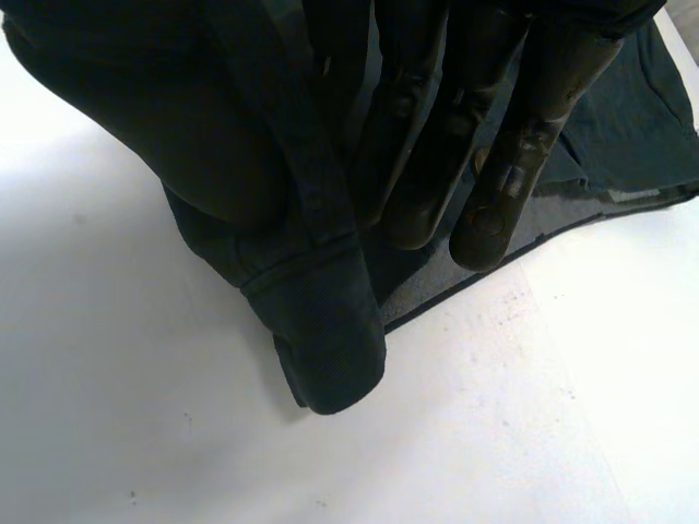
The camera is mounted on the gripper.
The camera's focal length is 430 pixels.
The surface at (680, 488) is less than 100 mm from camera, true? no
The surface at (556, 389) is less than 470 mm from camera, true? yes
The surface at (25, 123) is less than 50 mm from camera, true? no
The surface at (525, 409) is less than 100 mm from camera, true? no
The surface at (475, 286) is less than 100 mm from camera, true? no
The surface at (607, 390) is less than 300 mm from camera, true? yes
